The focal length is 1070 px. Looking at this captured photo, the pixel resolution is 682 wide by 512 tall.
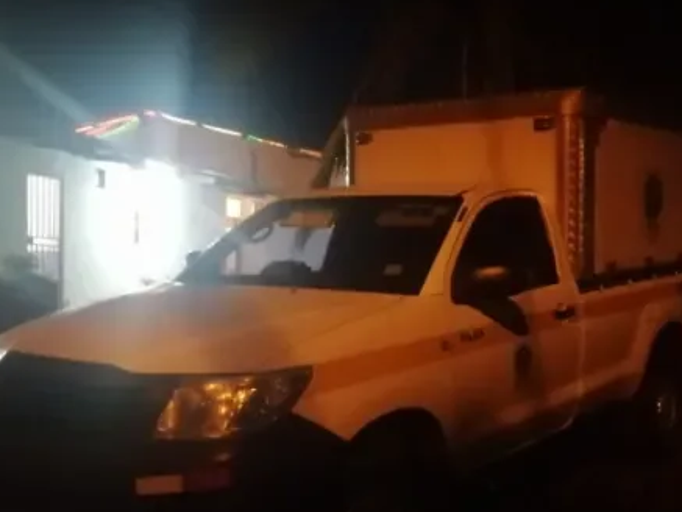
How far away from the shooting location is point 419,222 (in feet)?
17.6

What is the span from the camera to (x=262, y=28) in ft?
56.2

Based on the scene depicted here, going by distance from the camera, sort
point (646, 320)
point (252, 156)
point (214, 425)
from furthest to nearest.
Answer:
point (252, 156)
point (646, 320)
point (214, 425)

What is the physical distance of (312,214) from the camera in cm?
576

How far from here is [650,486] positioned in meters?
6.57

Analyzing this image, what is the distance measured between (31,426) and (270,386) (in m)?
0.93

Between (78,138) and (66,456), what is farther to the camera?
(78,138)

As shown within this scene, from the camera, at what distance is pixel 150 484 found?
3.86 metres

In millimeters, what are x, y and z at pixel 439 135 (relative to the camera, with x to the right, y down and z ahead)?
(715, -879, 7754)

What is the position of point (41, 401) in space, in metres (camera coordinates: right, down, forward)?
(-1.14, 0.56, 4.12)

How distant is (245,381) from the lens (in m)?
3.98

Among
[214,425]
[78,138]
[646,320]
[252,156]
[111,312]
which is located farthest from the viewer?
[252,156]

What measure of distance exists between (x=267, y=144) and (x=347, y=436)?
14356 millimetres

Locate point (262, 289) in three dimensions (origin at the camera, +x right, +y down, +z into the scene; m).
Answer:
(-0.37, 0.16, 5.09)

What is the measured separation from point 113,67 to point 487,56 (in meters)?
5.65

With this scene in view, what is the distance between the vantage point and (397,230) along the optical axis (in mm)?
5374

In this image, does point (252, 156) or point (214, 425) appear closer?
point (214, 425)

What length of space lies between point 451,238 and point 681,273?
10.8ft

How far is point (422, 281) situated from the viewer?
490 cm

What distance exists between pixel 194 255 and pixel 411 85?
10745mm

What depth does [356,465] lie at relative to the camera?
429cm

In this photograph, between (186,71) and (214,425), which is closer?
(214,425)

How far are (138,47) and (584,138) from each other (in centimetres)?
1120
